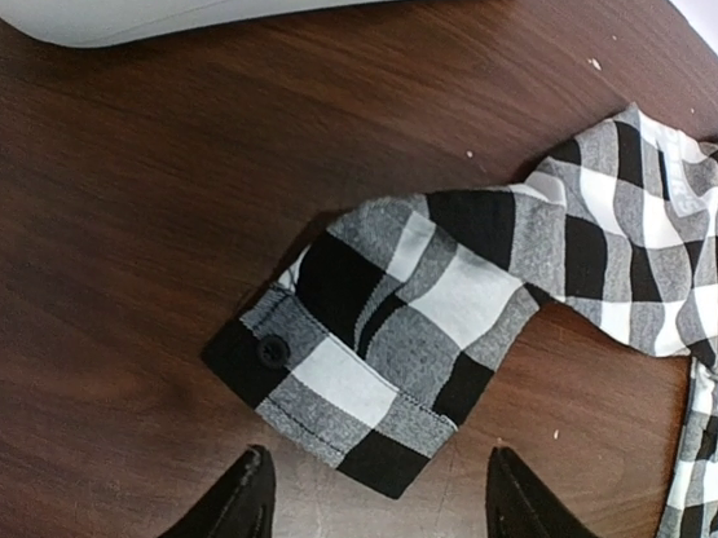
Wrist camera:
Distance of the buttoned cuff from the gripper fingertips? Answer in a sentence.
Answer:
Right now, the buttoned cuff is 67 mm from the gripper tips.
